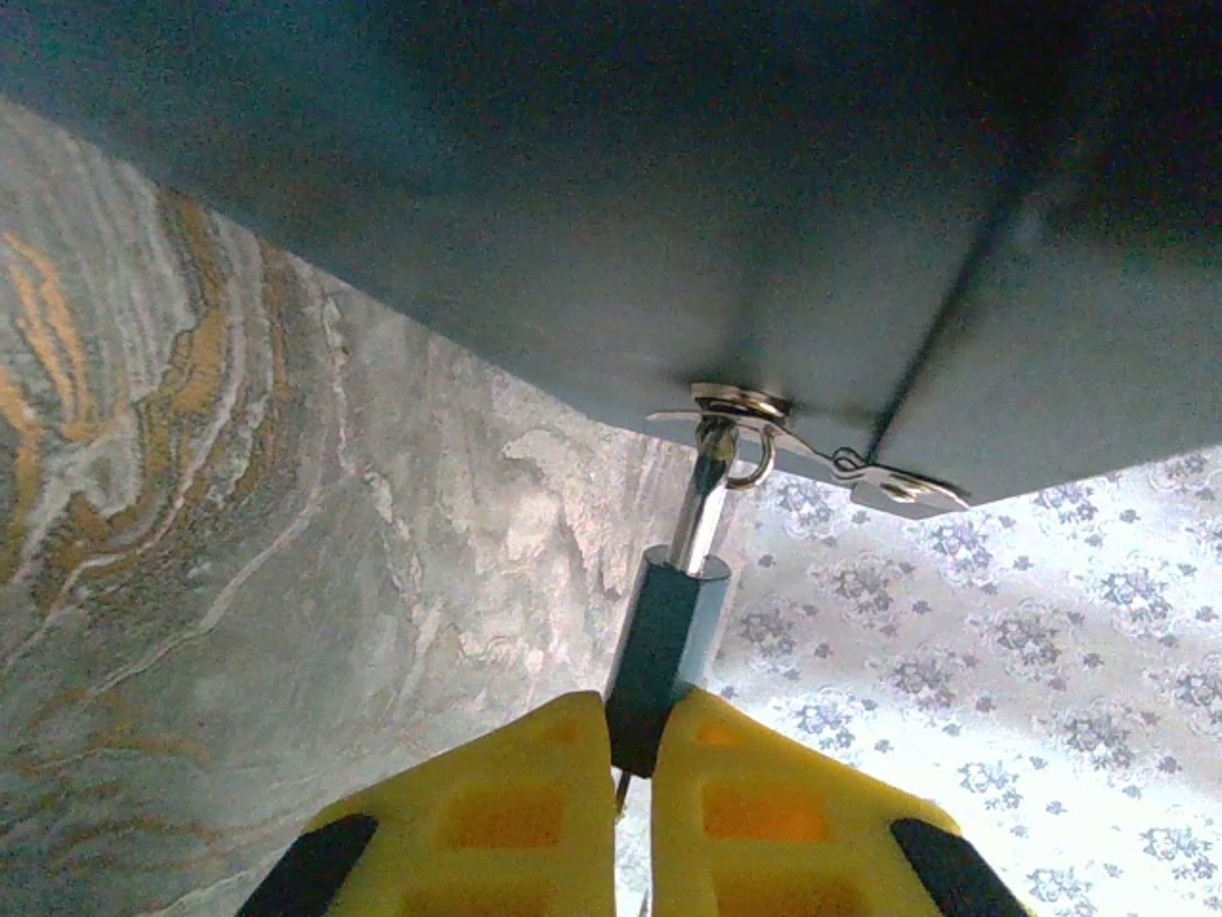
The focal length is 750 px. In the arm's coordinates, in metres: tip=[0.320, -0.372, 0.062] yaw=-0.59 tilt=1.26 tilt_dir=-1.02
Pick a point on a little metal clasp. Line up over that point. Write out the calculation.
Little metal clasp: pixel (736, 405)
Where the gripper would land: (342, 637)
Gap right in the picture ≈ 0.029 m
Gap up in the picture ≈ 0.032 m
Picture right, in the arm's axes = (cos(yaw), sin(yaw)) = (cos(-0.59), sin(-0.59)) = (0.831, -0.556)
Picture up, in the arm's axes = (-sin(yaw), cos(yaw)) = (0.556, 0.831)
Move = gap right · picture right + gap up · picture up = 0.029 · (0.831, -0.556) + 0.032 · (0.556, 0.831) = (0.042, 0.010) m
New position = tip + move = (0.320, -0.372) + (0.042, 0.010) = (0.362, -0.362) m
Distance to move = √(0.042² + 0.010²) = 0.043 m
Lined up before moving (within 0.02 m)? 0.043 ≥ 0.02, so no
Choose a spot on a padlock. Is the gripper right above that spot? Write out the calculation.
Padlock: pixel (669, 640)
Where the gripper would land: (342, 637)
Gap right in the picture ≈ 0.008 m
Gap up in the picture ≈ 0.013 m
Picture right, in the arm's axes = (cos(yaw), sin(yaw)) = (cos(-0.59), sin(-0.59)) = (0.831, -0.556)
Picture up, in the arm's axes = (-sin(yaw), cos(yaw)) = (0.556, 0.831)
Move = gap right · picture right + gap up · picture up = 0.008 · (0.831, -0.556) + 0.013 · (0.556, 0.831) = (0.014, 0.006) m
New position = tip + move = (0.320, -0.372) + (0.014, 0.006) = (0.334, -0.366) m
Distance to move = √(0.014² + 0.006²) = 0.015 m
Lined up (within 0.02 m)? 0.015 < 0.02, so yes
